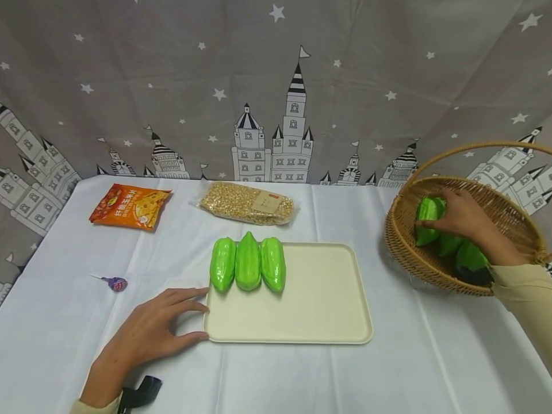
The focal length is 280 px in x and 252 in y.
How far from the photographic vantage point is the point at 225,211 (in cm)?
62.2

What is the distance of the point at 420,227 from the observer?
24.05 inches

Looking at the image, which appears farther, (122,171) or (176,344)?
(122,171)

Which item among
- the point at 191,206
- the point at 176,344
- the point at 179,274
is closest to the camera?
the point at 176,344

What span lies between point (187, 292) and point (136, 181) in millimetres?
379

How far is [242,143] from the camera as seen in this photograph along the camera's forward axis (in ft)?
2.07

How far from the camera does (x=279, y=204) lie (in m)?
0.65

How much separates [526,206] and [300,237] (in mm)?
465

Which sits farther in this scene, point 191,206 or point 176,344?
point 191,206

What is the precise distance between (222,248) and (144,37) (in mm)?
424

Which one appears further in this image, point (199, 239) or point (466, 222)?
point (199, 239)

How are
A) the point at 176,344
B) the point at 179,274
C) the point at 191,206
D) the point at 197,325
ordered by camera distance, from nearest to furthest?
the point at 176,344, the point at 197,325, the point at 179,274, the point at 191,206

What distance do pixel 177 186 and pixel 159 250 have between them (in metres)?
0.19

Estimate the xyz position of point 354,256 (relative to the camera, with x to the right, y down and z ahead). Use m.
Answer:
(0.165, 0.116, 0.598)

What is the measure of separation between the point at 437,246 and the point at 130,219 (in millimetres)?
670

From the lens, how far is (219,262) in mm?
517

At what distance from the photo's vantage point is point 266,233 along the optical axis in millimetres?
620

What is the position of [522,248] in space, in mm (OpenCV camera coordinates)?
(468, 89, 558)

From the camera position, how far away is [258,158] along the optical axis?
663 mm

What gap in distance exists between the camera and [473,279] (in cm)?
47.2

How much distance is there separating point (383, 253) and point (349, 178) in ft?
0.73

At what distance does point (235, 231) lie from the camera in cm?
61.4

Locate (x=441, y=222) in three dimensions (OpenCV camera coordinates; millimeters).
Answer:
(307, 32, 535)
